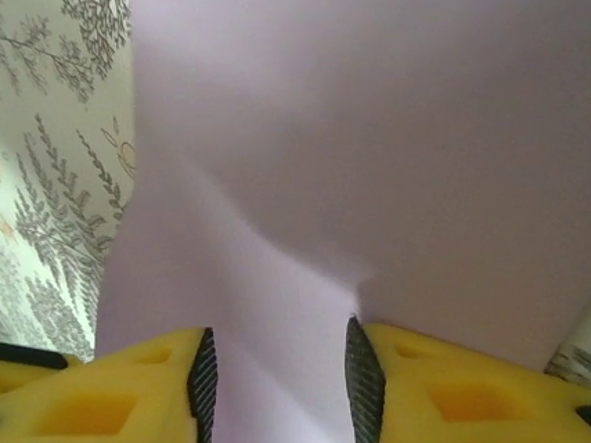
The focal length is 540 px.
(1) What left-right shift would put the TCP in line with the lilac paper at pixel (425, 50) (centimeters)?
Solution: 1.8 right
